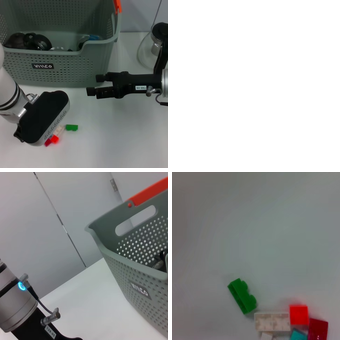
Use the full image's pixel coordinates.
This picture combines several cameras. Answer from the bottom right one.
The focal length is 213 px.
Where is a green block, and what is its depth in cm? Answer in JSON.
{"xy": [242, 295], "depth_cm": 19.2}
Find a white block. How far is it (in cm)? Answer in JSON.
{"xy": [271, 321], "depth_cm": 19.1}
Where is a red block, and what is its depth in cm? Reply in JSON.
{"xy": [299, 315], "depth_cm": 18.8}
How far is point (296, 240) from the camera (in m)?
0.199
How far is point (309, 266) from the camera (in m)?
0.196
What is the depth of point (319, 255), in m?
0.195
